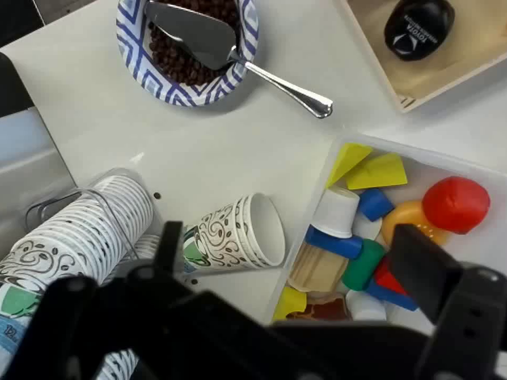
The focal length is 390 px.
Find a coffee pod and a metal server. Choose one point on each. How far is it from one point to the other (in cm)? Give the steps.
Coffee pod: at (337, 212), depth ≈ 42.7 cm
Metal server: at (194, 34), depth ≈ 40.6 cm
Gap across the image ≈ 24.5 cm
Depth gap = 42.7 − 40.6 = 2.1 cm
Straight-line distance = √(gap across the image² + depth gap²) = √(24.5² + 2.1²) = 24.6 cm
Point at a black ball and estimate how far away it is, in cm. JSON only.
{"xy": [418, 27], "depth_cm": 34.0}
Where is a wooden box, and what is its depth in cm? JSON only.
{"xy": [487, 45], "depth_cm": 36.9}
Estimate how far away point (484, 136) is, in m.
0.41
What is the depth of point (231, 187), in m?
0.50
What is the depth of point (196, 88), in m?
0.43
